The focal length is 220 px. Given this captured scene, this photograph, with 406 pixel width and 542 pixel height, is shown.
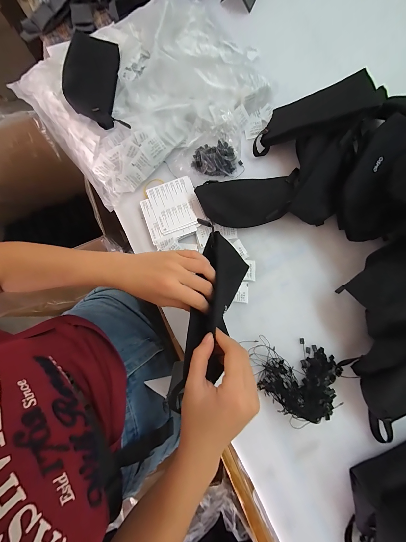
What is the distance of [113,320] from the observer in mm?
408

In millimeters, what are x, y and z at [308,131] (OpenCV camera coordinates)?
(197, -262, 416)

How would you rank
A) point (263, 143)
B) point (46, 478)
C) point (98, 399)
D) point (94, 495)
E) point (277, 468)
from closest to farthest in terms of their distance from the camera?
point (46, 478), point (94, 495), point (98, 399), point (277, 468), point (263, 143)

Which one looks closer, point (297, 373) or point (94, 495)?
point (94, 495)

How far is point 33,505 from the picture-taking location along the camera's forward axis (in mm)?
170

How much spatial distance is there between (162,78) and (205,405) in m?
0.564

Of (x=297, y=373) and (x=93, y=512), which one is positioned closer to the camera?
(x=93, y=512)

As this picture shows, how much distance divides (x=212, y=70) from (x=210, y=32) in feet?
0.519

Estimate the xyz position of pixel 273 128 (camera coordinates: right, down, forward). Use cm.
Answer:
(14.3, -29.0, 45.3)

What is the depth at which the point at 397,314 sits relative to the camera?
32.7cm

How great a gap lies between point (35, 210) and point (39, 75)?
2.600ft

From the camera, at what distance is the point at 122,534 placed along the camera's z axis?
0.257 m

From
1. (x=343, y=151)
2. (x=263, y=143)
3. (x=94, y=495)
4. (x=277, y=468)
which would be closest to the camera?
(x=94, y=495)

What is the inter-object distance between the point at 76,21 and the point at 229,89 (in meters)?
0.483

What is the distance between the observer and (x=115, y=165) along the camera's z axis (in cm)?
43.8

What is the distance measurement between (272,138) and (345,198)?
18.6 centimetres

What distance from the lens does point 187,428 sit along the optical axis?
22.2 cm

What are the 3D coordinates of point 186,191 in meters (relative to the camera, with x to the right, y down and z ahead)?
(-0.034, -0.162, 0.453)

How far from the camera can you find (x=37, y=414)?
0.200 metres

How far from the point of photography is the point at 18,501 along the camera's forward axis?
167 millimetres

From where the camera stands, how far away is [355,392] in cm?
37.7

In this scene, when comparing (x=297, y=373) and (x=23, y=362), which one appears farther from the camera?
(x=297, y=373)
